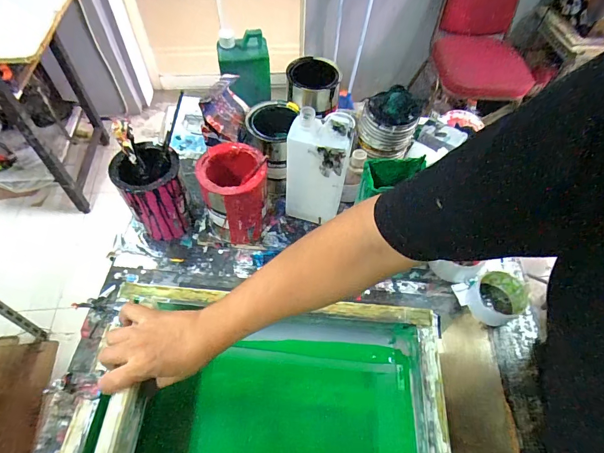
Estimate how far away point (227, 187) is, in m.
0.581
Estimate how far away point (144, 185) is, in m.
0.593
